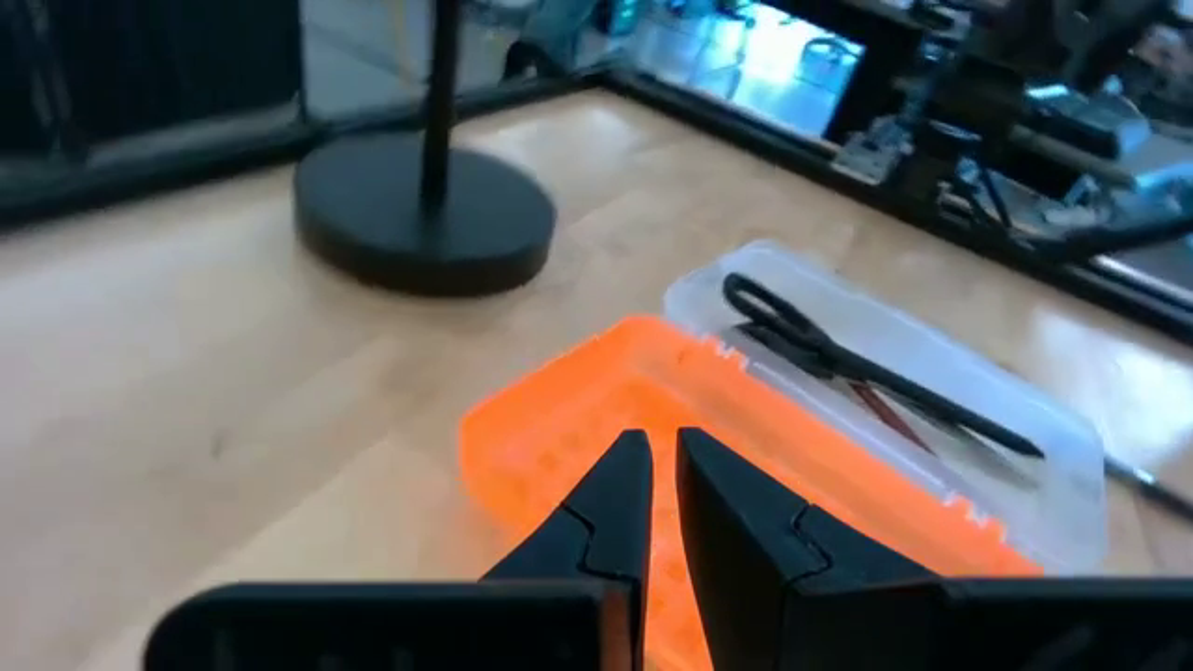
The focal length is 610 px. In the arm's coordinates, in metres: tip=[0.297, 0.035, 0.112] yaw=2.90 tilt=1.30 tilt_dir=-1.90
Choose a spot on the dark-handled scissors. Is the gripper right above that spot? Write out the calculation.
Dark-handled scissors: at (858, 364)
Going straight down, the gripper lands: below the picture
Gap right in the picture ≈ 0.171 m
Gap up in the picture ≈ 0.199 m
Picture right, in the arm's axes = (cos(yaw), sin(yaw)) = (cos(2.90), sin(2.90)) = (-0.971, 0.239)
Picture up, in the arm's axes = (-sin(yaw), cos(yaw)) = (-0.239, -0.971)
Move = gap right × picture right + gap up × picture up = 0.171 × (-0.971, 0.239) + 0.199 × (-0.239, -0.971) = (-0.214, -0.152) m
Target = tip + move = (0.297, 0.035) + (-0.214, -0.152) = (0.083, -0.117) m
Length of the move = √((-0.214)² + (-0.152)²) = 0.262 m
Lined up (within 0.02 m)? 0.262 ≥ 0.02, so no
